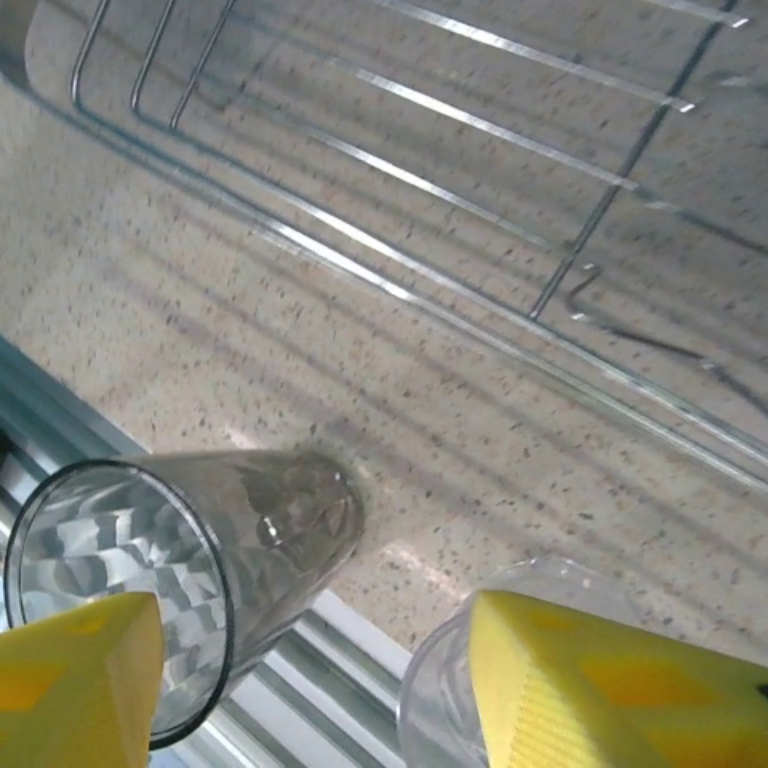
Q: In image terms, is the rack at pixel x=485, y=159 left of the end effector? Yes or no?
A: No
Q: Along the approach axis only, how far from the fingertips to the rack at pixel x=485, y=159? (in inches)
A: Roughly 8.4in ahead of the tips.
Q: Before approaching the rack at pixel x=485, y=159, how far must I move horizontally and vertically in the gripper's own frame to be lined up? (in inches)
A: Shift 2.9in to the right and 1.7in up.
